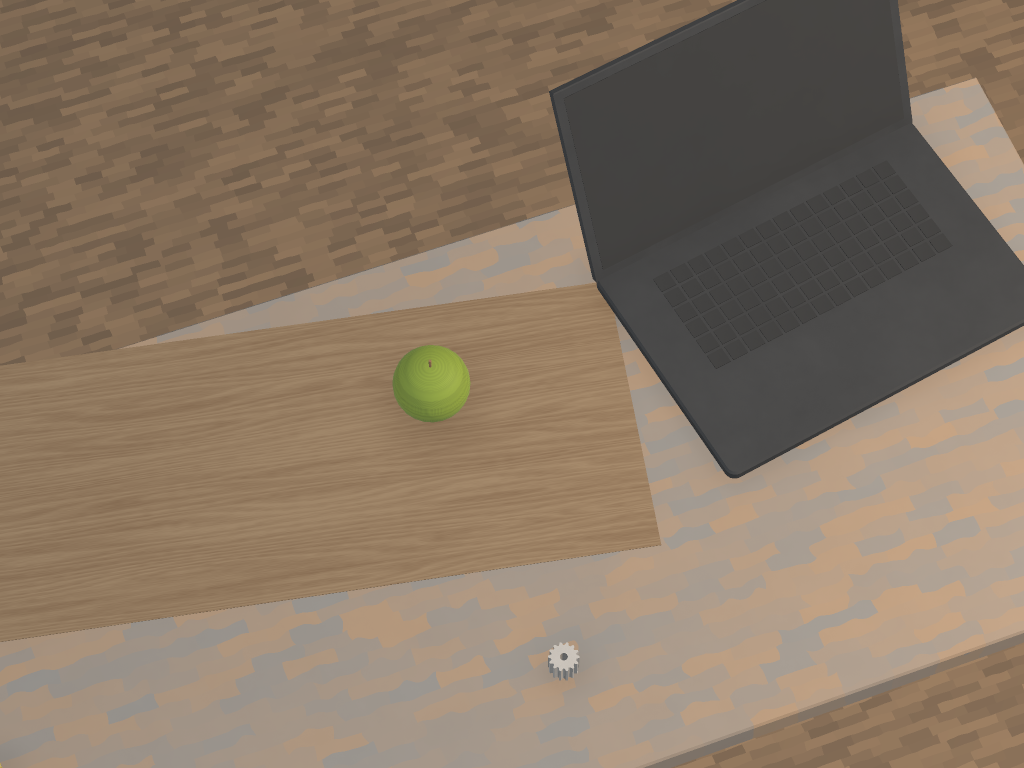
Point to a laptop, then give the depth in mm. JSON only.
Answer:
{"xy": [779, 221], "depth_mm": 2495}

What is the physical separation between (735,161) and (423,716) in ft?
1.981

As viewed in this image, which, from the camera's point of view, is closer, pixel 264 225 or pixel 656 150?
pixel 656 150

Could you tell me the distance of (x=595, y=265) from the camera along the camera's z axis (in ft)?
8.054

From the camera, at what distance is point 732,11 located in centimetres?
236.9

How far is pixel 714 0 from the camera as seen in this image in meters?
3.570

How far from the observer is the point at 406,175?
3439mm

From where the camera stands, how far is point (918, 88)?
3.500 metres

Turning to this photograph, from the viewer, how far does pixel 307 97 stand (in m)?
3.498

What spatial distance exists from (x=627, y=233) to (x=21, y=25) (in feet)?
4.560

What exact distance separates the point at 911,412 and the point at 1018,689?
79.1 centimetres

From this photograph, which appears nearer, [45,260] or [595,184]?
[595,184]

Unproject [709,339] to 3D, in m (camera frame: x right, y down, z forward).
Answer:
(0.183, -0.041, 2.435)

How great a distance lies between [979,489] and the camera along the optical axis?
2.375m

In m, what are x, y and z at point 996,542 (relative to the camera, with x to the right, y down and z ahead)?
(0.432, 0.141, 2.350)

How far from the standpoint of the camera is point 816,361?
2.424 meters

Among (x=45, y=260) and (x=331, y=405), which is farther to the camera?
(x=45, y=260)

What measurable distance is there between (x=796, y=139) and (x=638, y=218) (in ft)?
0.573
